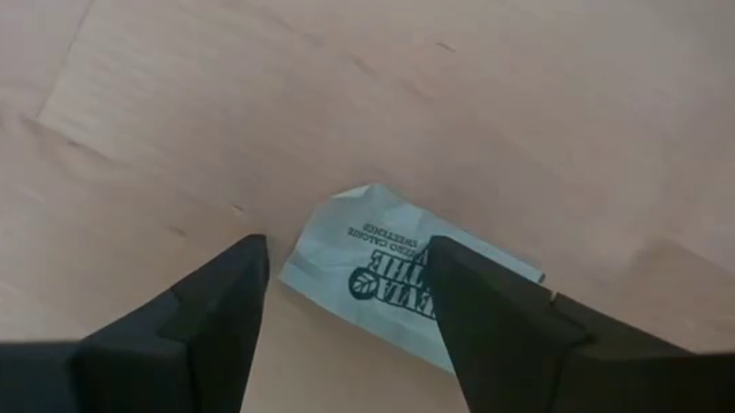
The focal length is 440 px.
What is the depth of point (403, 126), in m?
0.11
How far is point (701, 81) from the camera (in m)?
0.11
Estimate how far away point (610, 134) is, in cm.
11.1
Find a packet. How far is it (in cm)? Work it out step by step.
Location: (413, 277)
Edges: (379, 335), (441, 219)
Span in the image = sqrt((441 - 379)^2 + (335 - 219)^2) = 132 px
Physical span: about 3.3 cm
Distance = focal length * physical span / span in the image = 440 * 3.3 / 132 = 11.0 cm
